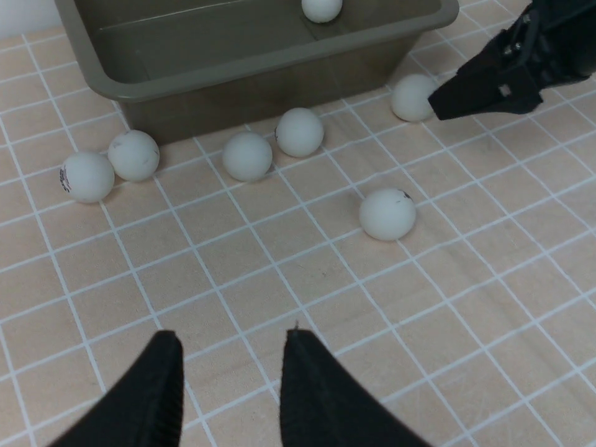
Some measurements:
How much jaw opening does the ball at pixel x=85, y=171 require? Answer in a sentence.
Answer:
The span of the ball at pixel x=85, y=171 from edge to edge is 1.5 inches.
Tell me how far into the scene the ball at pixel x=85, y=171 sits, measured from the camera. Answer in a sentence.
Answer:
From the lens, the ball at pixel x=85, y=171 is about 16.2 inches away.
